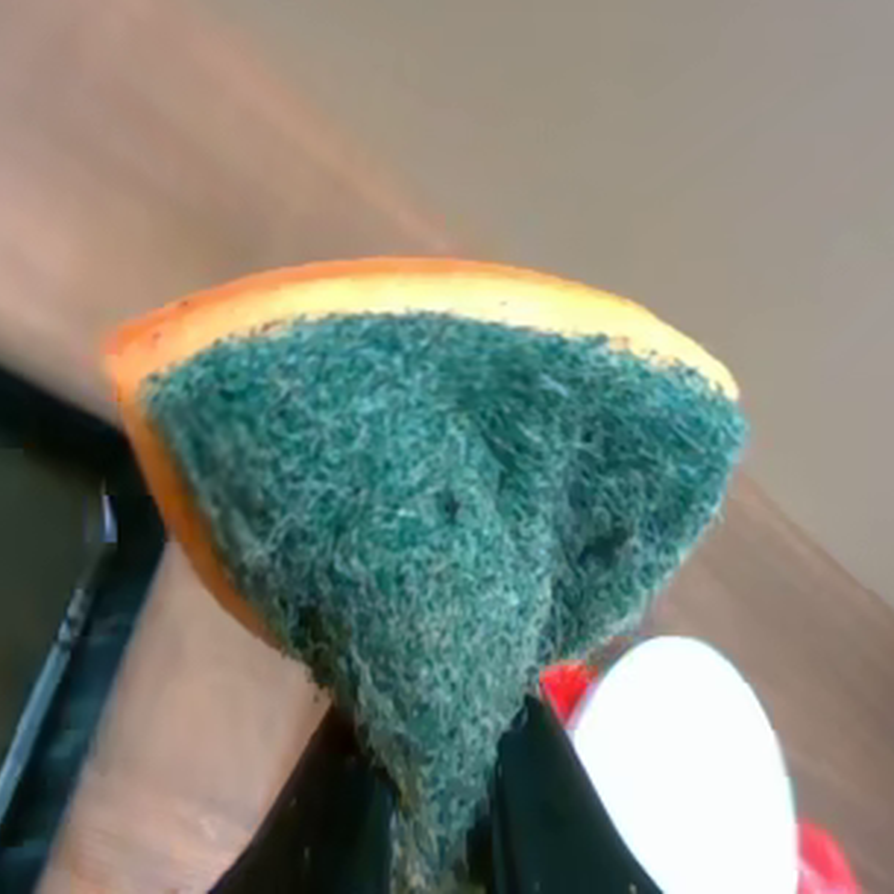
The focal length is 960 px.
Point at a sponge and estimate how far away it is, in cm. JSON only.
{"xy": [441, 455], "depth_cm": 7.9}
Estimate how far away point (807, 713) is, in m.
0.65
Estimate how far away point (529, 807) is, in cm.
6.3
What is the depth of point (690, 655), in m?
0.50
